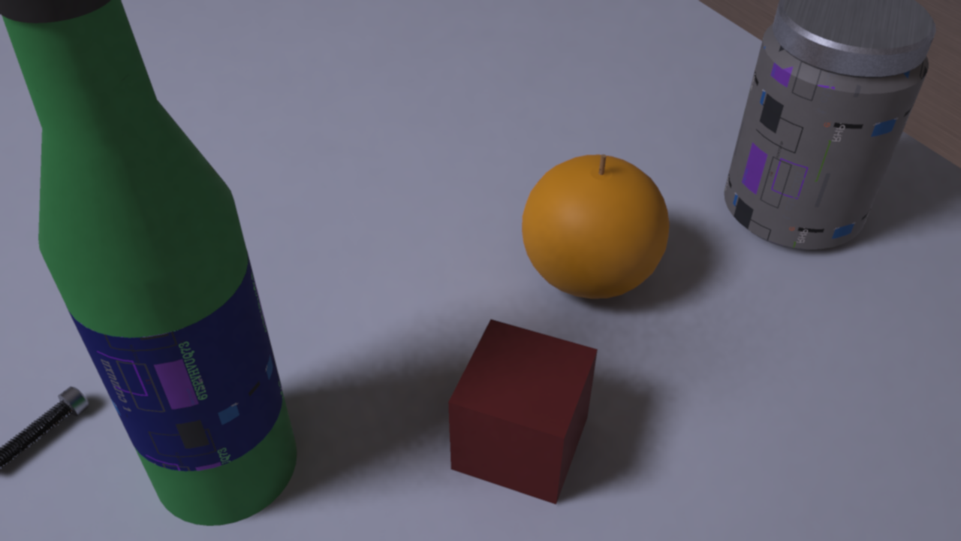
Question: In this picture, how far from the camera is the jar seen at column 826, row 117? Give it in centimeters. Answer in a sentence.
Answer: The depth is 40.6 cm.

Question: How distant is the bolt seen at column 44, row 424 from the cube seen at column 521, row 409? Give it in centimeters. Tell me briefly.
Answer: About 21.0 cm.

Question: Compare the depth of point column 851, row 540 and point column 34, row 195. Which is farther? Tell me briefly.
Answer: Point column 34, row 195.

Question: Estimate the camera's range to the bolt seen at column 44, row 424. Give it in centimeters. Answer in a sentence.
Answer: I'd say 37.6 cm.

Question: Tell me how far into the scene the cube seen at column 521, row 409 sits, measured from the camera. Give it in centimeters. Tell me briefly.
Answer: Looks like 33.4 cm.

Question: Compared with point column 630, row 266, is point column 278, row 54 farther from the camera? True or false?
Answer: True.

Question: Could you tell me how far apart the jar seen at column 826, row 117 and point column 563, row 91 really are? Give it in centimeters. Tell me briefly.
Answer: Roughly 21.0 cm in a straight line.

